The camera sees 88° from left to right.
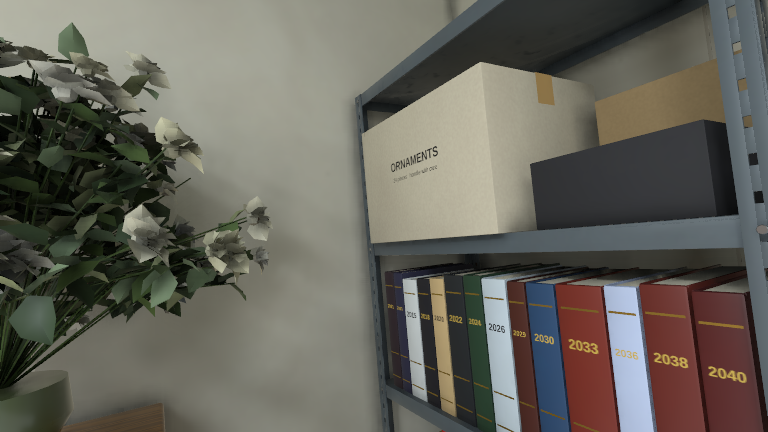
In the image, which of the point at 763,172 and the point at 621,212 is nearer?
the point at 763,172

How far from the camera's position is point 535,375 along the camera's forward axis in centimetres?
65.4

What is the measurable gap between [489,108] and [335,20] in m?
0.689

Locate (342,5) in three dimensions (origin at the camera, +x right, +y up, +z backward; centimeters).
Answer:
(-12.3, 62.4, -117.4)

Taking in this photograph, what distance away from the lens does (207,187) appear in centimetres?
94.1

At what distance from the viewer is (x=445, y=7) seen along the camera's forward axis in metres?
1.380

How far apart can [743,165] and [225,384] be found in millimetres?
1000

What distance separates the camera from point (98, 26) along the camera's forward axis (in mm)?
863

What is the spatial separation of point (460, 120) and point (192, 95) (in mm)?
643

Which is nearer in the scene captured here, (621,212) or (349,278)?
(621,212)

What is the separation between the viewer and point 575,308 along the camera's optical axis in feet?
1.916

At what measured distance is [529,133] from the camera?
73.3 centimetres

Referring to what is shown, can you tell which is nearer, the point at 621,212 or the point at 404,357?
the point at 621,212

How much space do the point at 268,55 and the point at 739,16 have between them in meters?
0.954

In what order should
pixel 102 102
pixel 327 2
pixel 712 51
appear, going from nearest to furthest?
pixel 102 102 → pixel 712 51 → pixel 327 2

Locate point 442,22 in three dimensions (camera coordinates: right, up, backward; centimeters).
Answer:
(20.2, 66.7, -136.7)

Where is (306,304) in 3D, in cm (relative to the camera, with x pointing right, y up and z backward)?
(-20.2, -23.1, -103.3)

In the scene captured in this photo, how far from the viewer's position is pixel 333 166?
1110mm

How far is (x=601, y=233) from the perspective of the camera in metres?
0.533

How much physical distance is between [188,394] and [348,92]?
34.29 inches

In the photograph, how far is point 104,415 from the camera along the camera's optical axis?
2.636 feet

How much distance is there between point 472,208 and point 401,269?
1.396ft

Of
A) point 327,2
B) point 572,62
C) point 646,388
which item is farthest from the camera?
point 327,2
